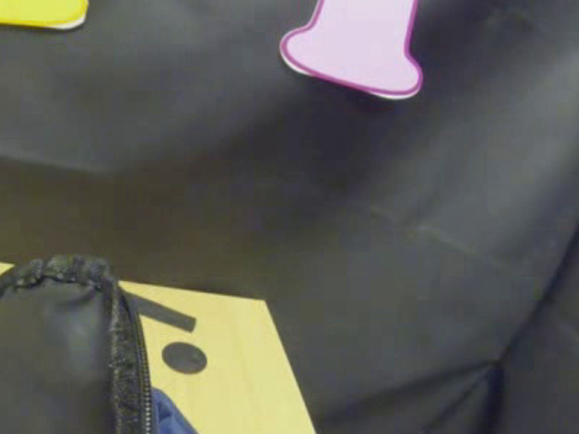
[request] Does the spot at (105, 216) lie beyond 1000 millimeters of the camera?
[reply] no
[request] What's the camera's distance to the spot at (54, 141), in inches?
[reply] 19.5 inches
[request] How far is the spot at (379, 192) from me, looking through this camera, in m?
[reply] 0.607 meters
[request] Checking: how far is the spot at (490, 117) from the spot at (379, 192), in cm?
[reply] 19.7 centimeters
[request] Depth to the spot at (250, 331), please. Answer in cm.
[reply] 62.8 centimeters
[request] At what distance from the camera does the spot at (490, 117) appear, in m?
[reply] 0.589 meters
